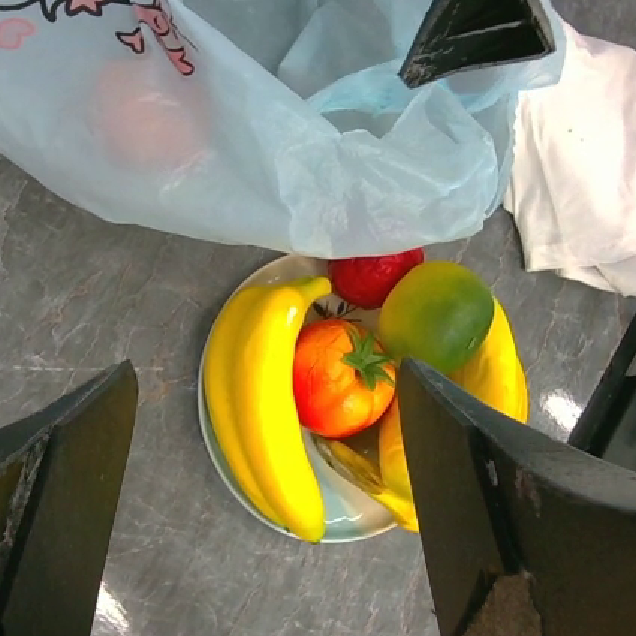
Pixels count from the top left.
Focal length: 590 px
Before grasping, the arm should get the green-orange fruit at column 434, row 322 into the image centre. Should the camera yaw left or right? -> Right.
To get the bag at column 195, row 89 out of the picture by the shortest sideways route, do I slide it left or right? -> Left.
